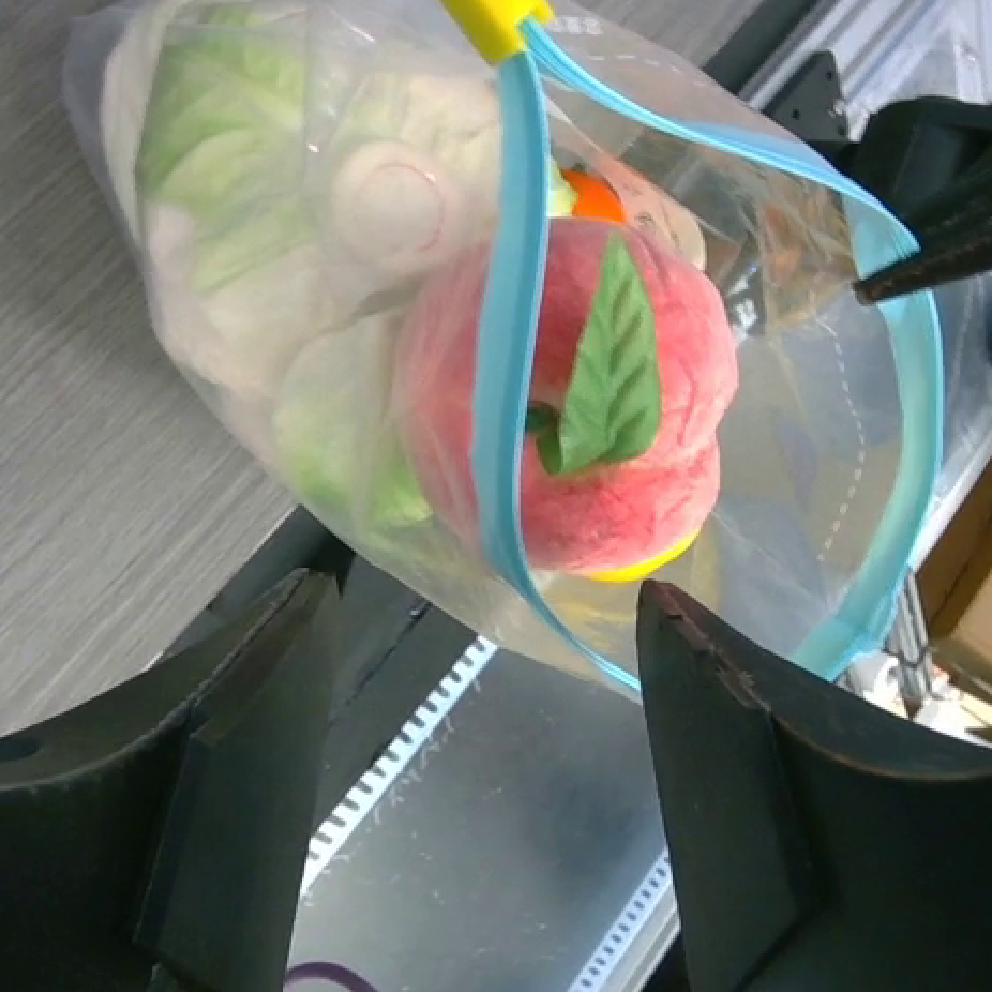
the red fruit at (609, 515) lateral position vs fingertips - right: 24 millimetres
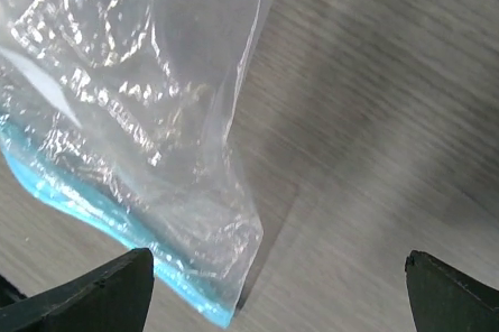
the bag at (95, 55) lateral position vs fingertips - left: 86 millimetres
